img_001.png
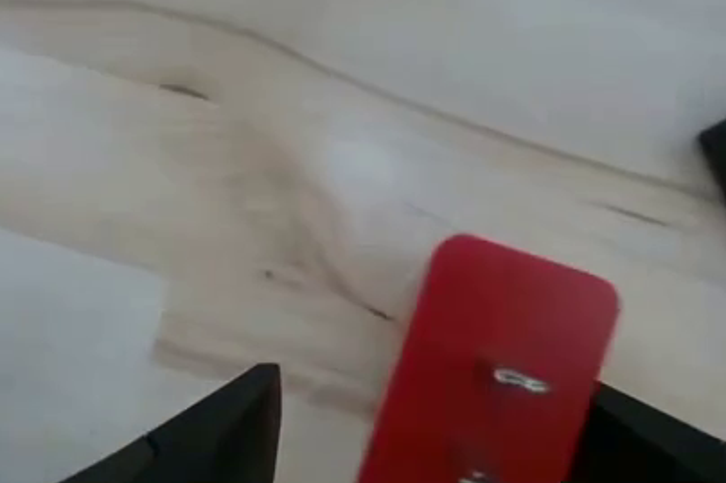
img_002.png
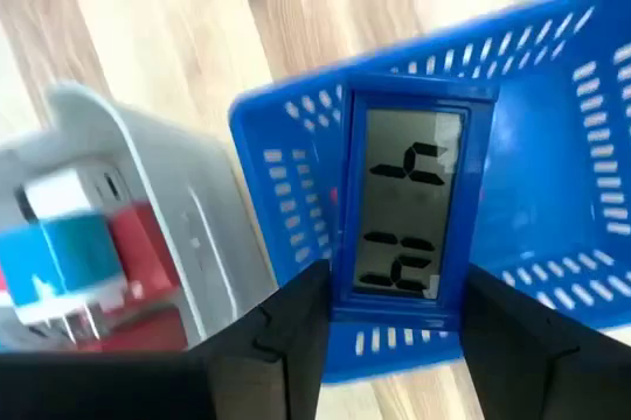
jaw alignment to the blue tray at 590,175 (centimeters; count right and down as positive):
10, -1
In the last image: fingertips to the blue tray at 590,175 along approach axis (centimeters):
7
